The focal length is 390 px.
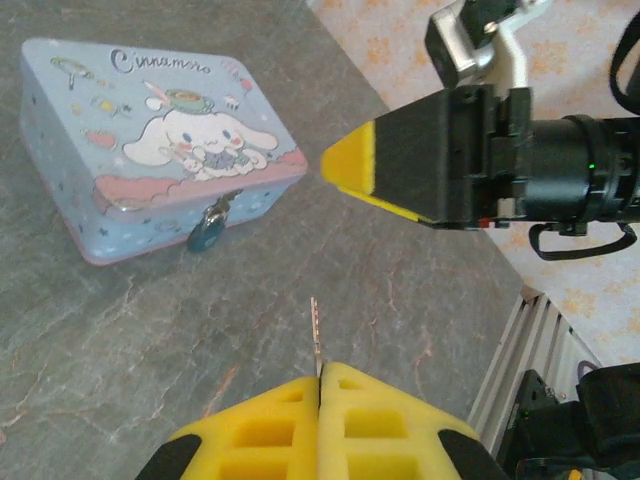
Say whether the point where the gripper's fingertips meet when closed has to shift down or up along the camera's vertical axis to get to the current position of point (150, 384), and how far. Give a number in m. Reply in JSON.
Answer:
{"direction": "down", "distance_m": 0.056}

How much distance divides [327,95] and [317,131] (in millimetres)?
101

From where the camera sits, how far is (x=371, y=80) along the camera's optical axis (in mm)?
755

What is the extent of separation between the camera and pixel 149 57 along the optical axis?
0.287 m

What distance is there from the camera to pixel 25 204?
0.258 m

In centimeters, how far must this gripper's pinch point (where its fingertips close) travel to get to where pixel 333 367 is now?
0.7

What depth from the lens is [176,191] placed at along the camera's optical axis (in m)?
0.242

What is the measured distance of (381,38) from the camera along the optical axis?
71.7 centimetres

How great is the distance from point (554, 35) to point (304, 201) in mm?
466

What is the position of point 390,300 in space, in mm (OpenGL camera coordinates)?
(82, -65, -431)

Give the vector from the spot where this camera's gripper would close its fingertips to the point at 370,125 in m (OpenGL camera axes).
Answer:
(0.025, 0.088, -0.089)

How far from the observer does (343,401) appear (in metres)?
0.074

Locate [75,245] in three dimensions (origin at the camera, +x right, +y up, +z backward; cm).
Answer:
(-16.2, -0.3, -26.4)

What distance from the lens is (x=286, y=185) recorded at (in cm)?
33.2

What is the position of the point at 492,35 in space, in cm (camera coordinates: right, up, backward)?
(9.4, 10.8, -20.6)

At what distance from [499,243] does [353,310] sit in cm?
44.1

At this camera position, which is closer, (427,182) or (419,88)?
(427,182)

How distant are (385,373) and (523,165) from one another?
253mm

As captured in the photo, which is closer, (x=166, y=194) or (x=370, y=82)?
(x=166, y=194)

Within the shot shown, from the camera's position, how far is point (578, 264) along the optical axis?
0.645 meters

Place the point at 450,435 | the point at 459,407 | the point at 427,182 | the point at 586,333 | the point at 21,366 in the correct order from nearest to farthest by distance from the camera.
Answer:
the point at 450,435, the point at 427,182, the point at 21,366, the point at 459,407, the point at 586,333

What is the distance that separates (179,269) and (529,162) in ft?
0.795

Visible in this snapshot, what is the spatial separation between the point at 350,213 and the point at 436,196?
291 millimetres

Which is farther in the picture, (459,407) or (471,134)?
(459,407)

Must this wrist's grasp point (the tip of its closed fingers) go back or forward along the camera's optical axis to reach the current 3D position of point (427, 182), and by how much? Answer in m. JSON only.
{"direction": "forward", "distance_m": 0.085}

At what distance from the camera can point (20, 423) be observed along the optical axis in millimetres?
203

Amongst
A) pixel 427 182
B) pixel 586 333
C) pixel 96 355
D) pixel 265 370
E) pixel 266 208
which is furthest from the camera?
pixel 586 333
